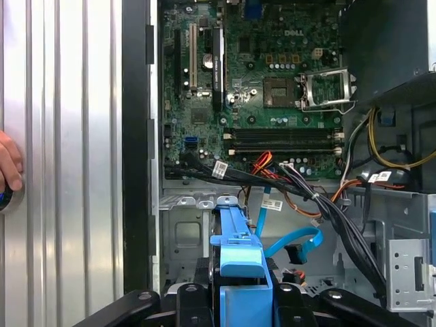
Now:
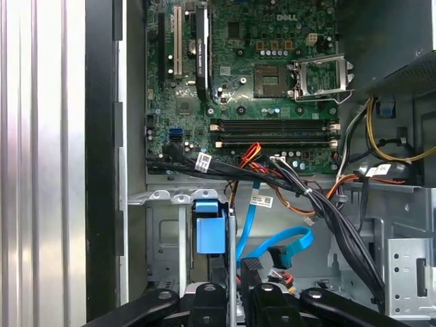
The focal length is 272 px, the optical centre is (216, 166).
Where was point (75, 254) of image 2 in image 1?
[96, 254]
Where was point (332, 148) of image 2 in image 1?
[337, 154]
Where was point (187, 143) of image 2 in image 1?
[201, 150]
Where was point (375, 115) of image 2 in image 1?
[376, 124]
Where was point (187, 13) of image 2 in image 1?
[201, 29]
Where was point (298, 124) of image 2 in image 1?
[304, 132]
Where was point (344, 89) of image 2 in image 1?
[347, 100]
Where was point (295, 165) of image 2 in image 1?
[302, 171]
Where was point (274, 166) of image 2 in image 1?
[283, 172]
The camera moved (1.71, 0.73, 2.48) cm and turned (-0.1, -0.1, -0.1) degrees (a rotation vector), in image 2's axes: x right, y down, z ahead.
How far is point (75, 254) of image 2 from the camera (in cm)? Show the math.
In image 1: (96, 254)
Lens distortion: small
Corrected for the turn = (96, 254) rotated by (0.1, 0.1, 0.1) degrees = (96, 253)
Parallax in x = 96 - 75 = 21 px
Pixels from centre = 96 - 216 = -120 px
Depth = (focal length × move right - pixels from centre × move ahead) / parallax = (272 × 1.71 - (-120) × 2.48) / 21 = (465.12 - (-297.6)) / 21 = 762.72 / 21 = 36.3 cm
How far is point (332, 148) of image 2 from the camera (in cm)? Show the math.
In image 1: (337, 154)
Lens distortion: small
Corrected for the turn = (337, 154) rotated by (0.1, 0.1, 0.1) degrees = (338, 154)
Parallax in x = 338 - 332 = 6 px, too small to triangulate
Depth ≈ 34.4 cm
